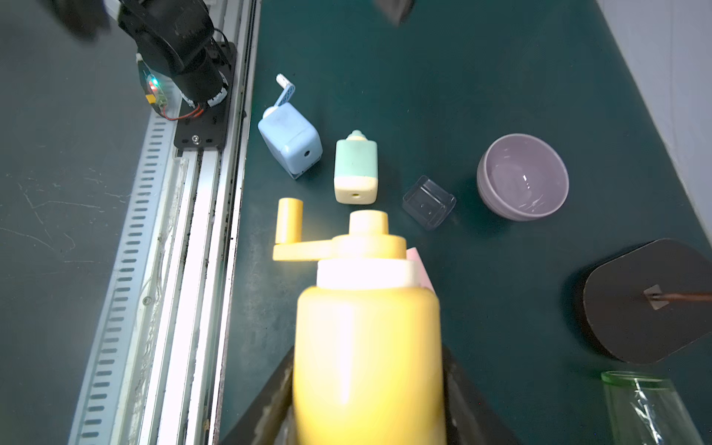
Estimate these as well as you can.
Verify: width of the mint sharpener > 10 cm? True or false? false
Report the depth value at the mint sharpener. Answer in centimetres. 30.6 cm
